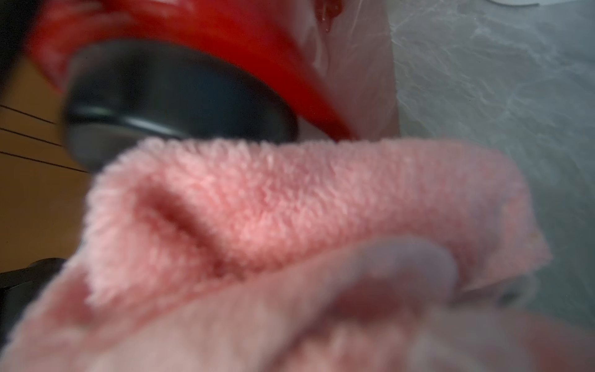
The distance from the camera to the spot at pixel (491,25) is 6.9 in.
The distance from the camera to the spot at pixel (43,232) is 17.1 in.
The distance from the camera to the spot at pixel (425,56) is 7.8 in.
The distance from the camera to the spot at pixel (429,45) is 7.8 in.
The distance from the camera to the spot at pixel (408,15) is 8.5 in.
The distance from the camera to the spot at pixel (424,111) is 7.3 in.
The distance between the lens and the spot at pixel (63,184) is 17.0 in.
